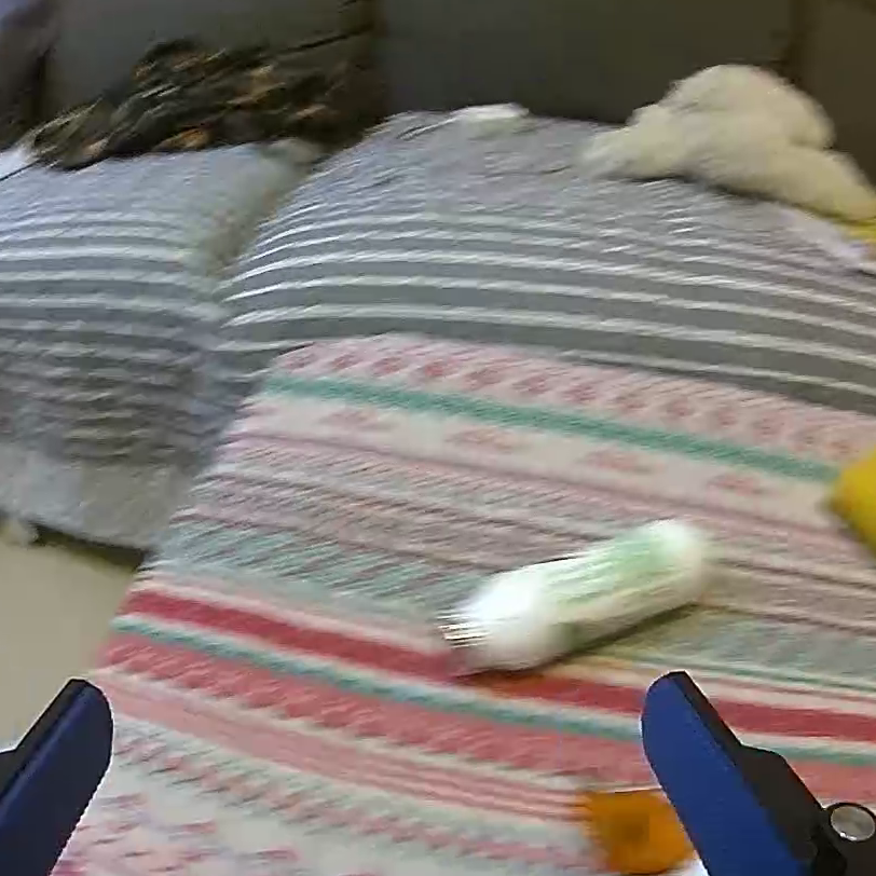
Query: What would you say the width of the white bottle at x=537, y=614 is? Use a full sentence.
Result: The breadth of the white bottle at x=537, y=614 is about 0.034 metres.
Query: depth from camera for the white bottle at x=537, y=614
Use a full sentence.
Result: The camera depth at the white bottle at x=537, y=614 is 0.238 metres.
